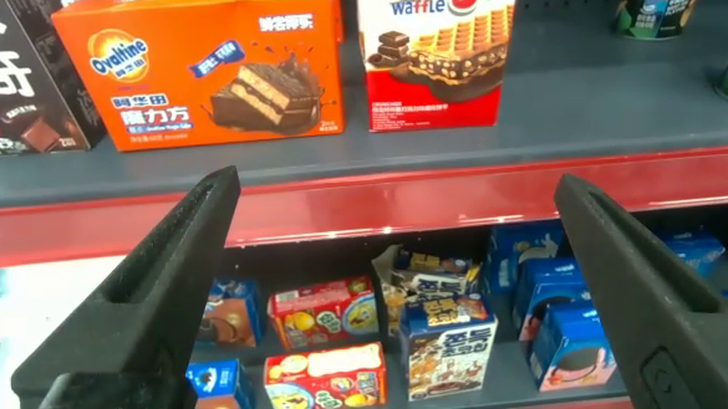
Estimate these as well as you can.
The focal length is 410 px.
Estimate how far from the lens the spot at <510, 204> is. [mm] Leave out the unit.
286

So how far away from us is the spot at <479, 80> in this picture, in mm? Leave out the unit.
291

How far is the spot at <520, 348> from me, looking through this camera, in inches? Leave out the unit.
24.4

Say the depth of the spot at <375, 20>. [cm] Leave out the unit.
26.3

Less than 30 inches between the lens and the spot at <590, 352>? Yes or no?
yes

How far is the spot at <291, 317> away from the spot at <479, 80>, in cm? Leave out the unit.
44.3

